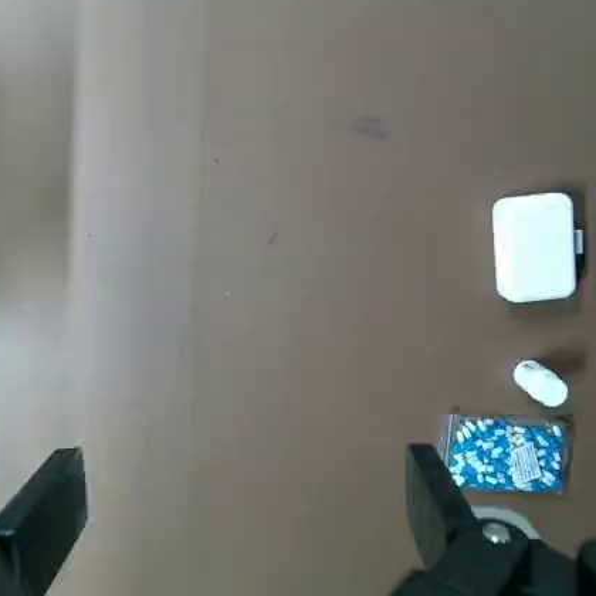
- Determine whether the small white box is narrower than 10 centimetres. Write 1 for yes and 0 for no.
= 1
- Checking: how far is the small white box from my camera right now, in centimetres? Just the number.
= 54.7
